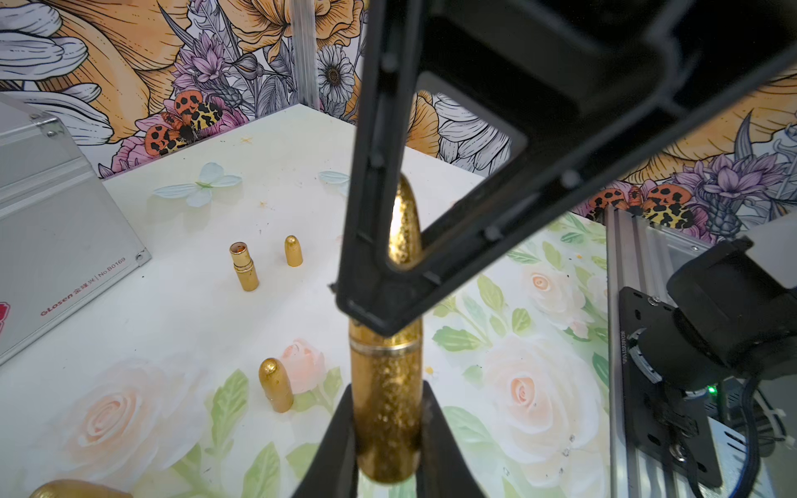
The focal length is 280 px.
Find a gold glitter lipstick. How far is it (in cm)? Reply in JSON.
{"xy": [387, 378], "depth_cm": 7.1}
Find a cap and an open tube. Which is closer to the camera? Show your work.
Cap: pixel (277, 384), depth ≈ 21.4 cm
Open tube: pixel (243, 266), depth ≈ 30.4 cm
Depths: 21.4 < 30.4
Closer: cap
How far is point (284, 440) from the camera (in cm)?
23.6
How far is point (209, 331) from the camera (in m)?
0.293
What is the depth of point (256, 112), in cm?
66.7
